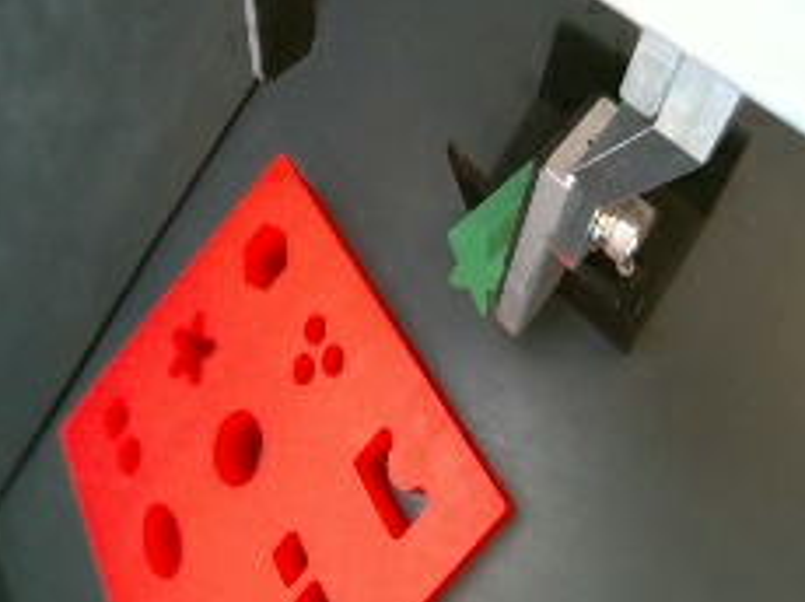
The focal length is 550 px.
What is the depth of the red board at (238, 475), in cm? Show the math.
Real size ≈ 23.6 cm
Opposite edges: (99, 565), (414, 363)
Apparent size = sqrt((414 - 99)^2 + (565 - 363)^2) = 374 px
Depth = focal length * real size / apparent size = 550 * 23.6 / 374 = 34.7 cm
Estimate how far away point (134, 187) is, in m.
0.46
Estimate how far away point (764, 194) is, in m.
0.31
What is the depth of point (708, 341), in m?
0.31
